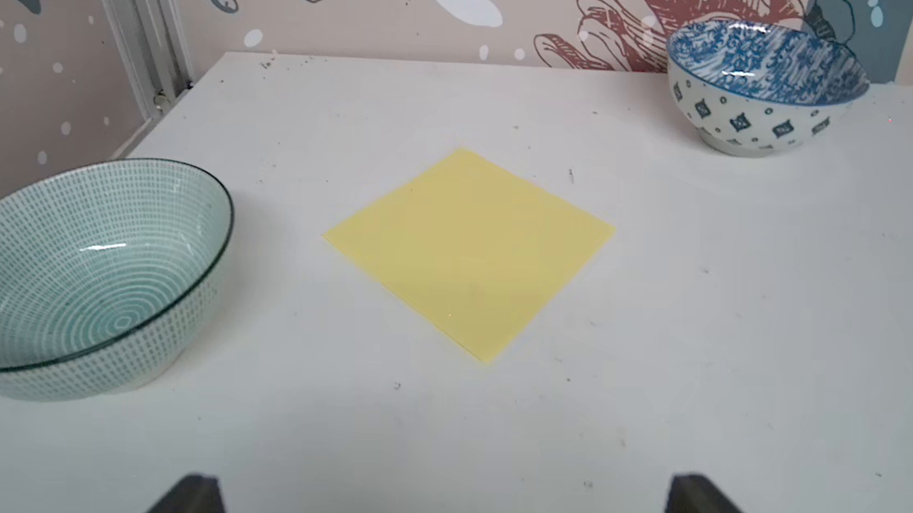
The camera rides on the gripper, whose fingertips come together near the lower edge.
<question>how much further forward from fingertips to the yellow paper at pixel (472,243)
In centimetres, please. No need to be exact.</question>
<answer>20</answer>
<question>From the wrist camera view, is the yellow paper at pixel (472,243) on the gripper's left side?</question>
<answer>no</answer>
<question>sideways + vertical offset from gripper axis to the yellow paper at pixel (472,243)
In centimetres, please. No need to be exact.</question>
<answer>right by 1 and down by 8</answer>
